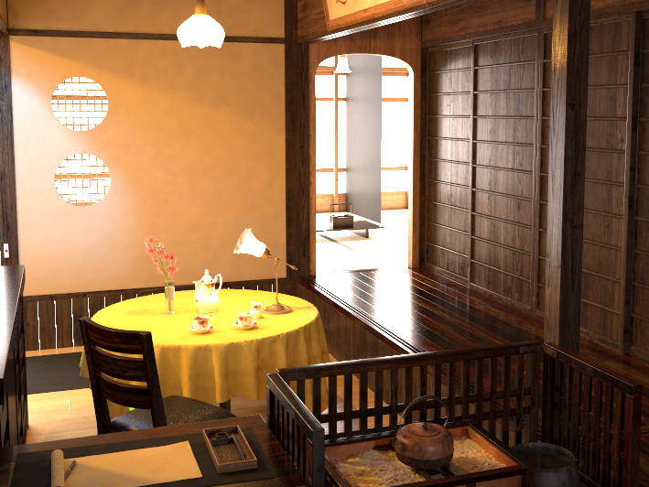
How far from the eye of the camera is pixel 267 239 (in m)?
6.98

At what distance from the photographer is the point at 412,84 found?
23.7ft

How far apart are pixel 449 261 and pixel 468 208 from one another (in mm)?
590

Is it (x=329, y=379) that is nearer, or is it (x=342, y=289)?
(x=329, y=379)

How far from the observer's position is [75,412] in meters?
5.20

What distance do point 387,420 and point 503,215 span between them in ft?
6.22

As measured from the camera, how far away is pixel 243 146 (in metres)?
6.80

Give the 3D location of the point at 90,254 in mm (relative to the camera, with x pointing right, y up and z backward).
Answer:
(-1866, -88, -6548)

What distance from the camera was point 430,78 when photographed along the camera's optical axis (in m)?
7.16

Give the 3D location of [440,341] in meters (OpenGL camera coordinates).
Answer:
(0.73, -0.62, -5.11)

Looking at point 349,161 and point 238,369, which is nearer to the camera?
point 238,369

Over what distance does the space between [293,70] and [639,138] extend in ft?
10.4

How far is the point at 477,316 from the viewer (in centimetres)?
573

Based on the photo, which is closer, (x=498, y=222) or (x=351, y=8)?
(x=351, y=8)

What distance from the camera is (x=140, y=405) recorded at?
11.7 ft

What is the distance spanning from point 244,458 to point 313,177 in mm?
4585

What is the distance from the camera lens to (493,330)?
5.35 m

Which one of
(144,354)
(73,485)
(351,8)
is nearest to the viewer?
(73,485)

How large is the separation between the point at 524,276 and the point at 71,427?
3180 mm

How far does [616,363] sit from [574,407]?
1.65 meters

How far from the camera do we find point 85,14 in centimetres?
625

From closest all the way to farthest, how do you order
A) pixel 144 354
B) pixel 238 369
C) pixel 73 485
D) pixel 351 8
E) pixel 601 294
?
pixel 73 485, pixel 144 354, pixel 238 369, pixel 601 294, pixel 351 8

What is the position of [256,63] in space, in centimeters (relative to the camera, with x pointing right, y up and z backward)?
(-56, 150, -672)
